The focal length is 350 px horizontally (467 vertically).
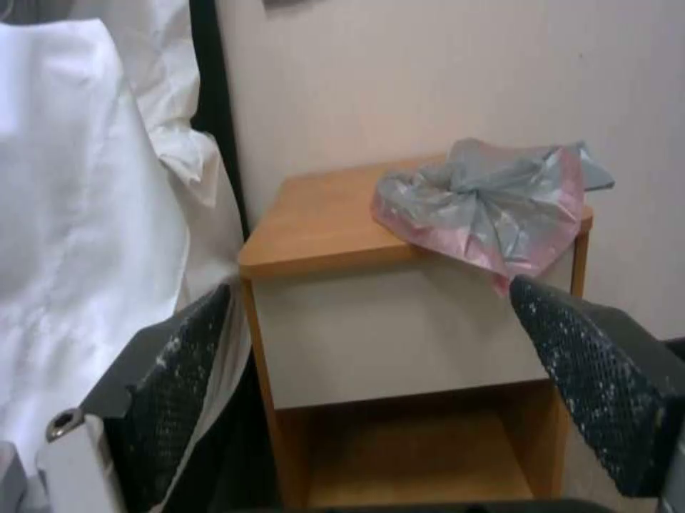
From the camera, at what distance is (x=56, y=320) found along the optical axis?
12.8cm

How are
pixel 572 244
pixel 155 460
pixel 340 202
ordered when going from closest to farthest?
pixel 155 460 → pixel 572 244 → pixel 340 202

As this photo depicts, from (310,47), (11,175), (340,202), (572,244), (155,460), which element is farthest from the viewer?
(310,47)

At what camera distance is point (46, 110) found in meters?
0.128

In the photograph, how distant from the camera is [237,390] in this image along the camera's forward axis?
0.567 metres

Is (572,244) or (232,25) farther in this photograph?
(232,25)

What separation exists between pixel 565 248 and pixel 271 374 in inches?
14.10

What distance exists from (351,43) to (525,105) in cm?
34.4

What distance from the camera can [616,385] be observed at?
0.263 feet

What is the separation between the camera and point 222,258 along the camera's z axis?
509mm

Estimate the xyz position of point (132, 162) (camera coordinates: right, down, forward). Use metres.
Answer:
(-0.087, -0.030, 0.141)

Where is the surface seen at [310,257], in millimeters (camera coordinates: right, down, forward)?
(-35, -2, 386)

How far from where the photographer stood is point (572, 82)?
647 mm

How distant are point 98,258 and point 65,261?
0.034 feet

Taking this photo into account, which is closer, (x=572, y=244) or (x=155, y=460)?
(x=155, y=460)

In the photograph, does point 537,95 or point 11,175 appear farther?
point 537,95

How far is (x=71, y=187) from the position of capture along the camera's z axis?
5.18 inches

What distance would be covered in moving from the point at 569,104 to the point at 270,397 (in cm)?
67.2

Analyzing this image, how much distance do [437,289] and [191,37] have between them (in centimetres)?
46.1

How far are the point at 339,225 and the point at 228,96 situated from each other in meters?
0.355

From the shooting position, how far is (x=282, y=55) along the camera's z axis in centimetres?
63.7

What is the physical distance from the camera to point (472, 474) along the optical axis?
23.66 inches

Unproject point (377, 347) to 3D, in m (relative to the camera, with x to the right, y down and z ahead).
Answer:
(0.043, 0.081, 0.432)
